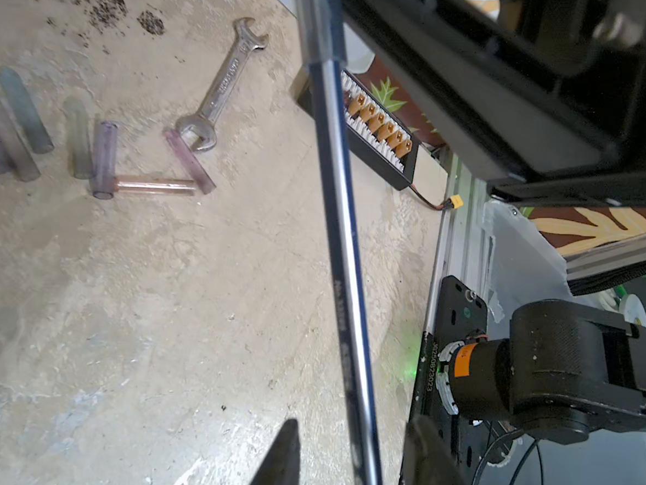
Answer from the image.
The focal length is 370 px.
Starting from the current fingertip position, how should the arm move in the gripper frame to reach the silver wrench near x=225, y=83? Give it in inches. Roughly is fine. Don't use digits.
four inches left, two inches up and ten inches forward
how far do my fingers have to go to hit the black connector board near x=380, y=128, each way
Give it in inches. Roughly is fine. Don't use digits.
one inch right, zero inches up and thirteen inches forward
